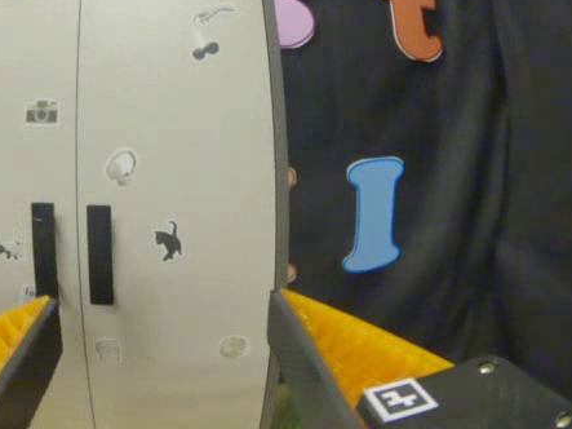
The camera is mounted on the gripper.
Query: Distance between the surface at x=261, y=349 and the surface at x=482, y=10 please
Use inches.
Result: approximately 47.3 in
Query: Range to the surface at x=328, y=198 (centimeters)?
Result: approximately 94.3 cm
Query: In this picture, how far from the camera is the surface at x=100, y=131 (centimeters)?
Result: approximately 45.9 cm
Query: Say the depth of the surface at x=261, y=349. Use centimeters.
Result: approximately 54.9 cm
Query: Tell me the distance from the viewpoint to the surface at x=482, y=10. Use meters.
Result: approximately 1.046 m
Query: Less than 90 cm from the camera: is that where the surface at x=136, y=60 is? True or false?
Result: true
